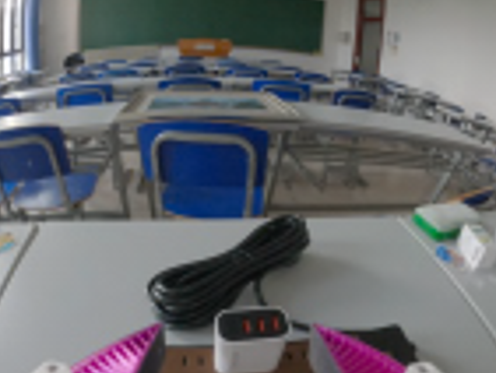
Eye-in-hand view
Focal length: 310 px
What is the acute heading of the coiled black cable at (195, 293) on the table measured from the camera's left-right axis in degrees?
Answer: 43°.
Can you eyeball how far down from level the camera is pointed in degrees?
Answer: 26°.
